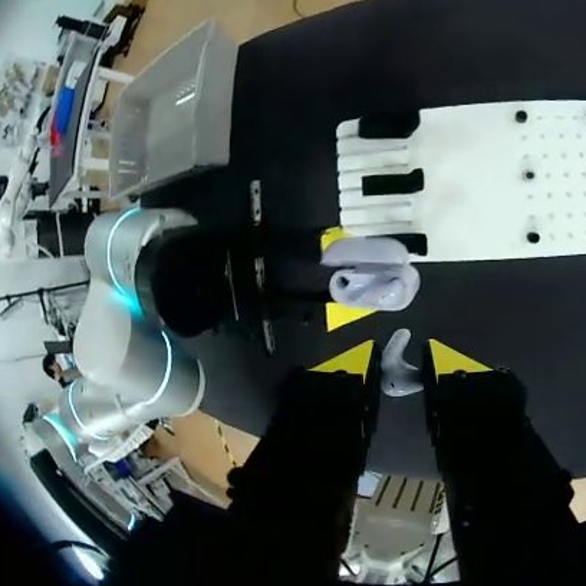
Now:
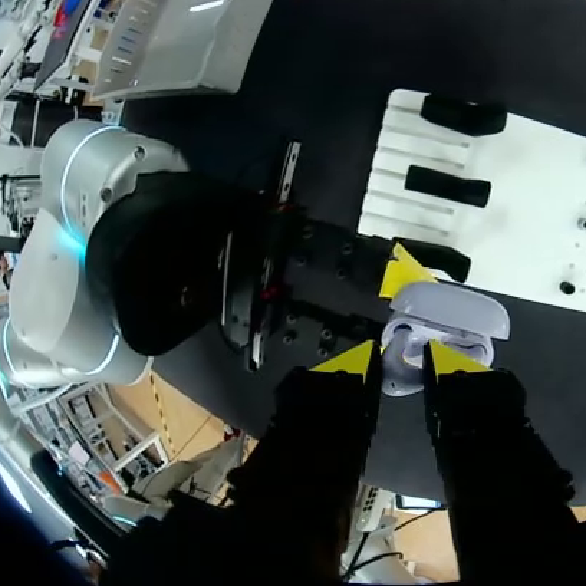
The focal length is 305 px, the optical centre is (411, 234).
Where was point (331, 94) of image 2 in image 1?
[295, 142]
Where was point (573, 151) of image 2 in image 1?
[497, 117]
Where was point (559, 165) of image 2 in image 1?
[488, 134]
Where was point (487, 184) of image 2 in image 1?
[421, 170]
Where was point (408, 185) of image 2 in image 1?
[366, 193]
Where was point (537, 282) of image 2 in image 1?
[503, 240]
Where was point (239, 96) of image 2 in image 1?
[230, 166]
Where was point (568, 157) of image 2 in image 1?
[493, 123]
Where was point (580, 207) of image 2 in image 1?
[521, 162]
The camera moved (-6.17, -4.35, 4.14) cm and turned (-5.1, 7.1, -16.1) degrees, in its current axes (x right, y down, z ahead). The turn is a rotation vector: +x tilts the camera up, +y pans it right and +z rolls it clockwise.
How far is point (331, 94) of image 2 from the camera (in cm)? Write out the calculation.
Match in image 1: (295, 142)
Lens distortion: too large to triangulate
Depth ≈ 27.0 cm
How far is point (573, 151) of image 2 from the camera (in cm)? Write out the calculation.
Match in image 1: (497, 117)
Lens distortion: too large to triangulate
Depth ≈ 24.1 cm
